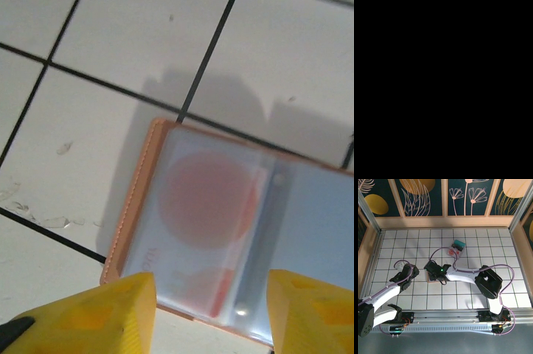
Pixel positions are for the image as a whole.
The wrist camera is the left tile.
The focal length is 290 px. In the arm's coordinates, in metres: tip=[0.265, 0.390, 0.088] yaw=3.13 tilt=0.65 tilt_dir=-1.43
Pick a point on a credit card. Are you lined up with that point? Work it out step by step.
Credit card: pixel (204, 200)
Going straight down, the gripper lands at: (223, 264)
Error right in the picture ≈ -0.009 m
Error up in the picture ≈ 0.035 m
Picture right, in the arm's axes = (cos(yaw), sin(yaw)) = (cos(3.13), sin(3.13)) = (-1.000, 0.012)
Picture up, in the arm's axes = (-sin(yaw), cos(yaw)) = (-0.012, -1.000)
Move = error right × picture right + error up × picture up = -0.009 × (-1.000, 0.012) + 0.035 × (-0.012, -1.000) = (0.009, -0.035) m
Goal = tip + move = (0.265, 0.390) + (0.009, -0.035) = (0.274, 0.355) m
Distance to move = √(0.009² + (-0.035)²) = 0.036 m
Lined up (within 0.02 m)? 0.036 ≥ 0.02, so no
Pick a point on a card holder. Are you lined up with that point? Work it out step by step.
Card holder: pixel (132, 207)
Going straight down, the gripper lands at: (223, 264)
Error right in the picture ≈ -0.053 m
Error up in the picture ≈ 0.032 m
Picture right, in the arm's axes = (cos(yaw), sin(yaw)) = (cos(3.13), sin(3.13)) = (-1.000, 0.012)
Picture up, in the arm's axes = (-sin(yaw), cos(yaw)) = (-0.012, -1.000)
Move = error right × picture right + error up × picture up = -0.053 × (-1.000, 0.012) + 0.032 × (-0.012, -1.000) = (0.053, -0.033) m
Goal = tip + move = (0.265, 0.390) + (0.053, -0.033) = (0.318, 0.357) m
Distance to move = √(0.053² + (-0.033)²) = 0.062 m
Lined up (within 0.02 m)? 0.062 ≥ 0.02, so no
